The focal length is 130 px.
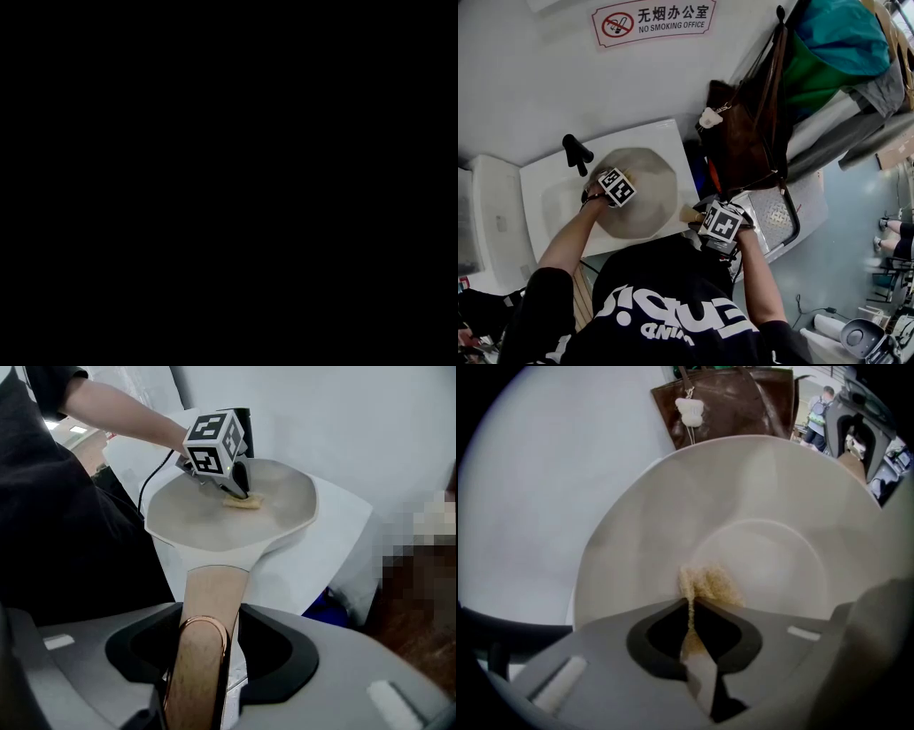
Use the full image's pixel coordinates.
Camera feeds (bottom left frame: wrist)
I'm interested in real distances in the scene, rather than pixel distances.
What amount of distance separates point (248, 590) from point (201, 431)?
237mm

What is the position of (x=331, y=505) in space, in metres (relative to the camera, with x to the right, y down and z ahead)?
(0.221, -0.085, 0.242)

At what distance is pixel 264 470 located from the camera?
0.268 metres

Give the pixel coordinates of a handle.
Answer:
(211, 601)

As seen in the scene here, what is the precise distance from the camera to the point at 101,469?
2.894ft

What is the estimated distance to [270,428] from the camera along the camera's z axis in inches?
12.69

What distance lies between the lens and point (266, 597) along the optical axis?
0.178m

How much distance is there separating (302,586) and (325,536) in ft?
0.335

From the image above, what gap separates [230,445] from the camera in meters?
0.166

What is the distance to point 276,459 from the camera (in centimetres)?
39.1

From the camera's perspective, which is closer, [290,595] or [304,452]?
[290,595]

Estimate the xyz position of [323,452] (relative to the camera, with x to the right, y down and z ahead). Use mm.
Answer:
(245, -230, 254)

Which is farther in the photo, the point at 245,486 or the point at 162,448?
the point at 162,448

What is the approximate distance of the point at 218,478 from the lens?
0.233 m

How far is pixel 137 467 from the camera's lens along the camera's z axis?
513 mm

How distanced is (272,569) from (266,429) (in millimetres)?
433

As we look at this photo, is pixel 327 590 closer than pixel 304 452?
No

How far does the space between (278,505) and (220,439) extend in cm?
15.8
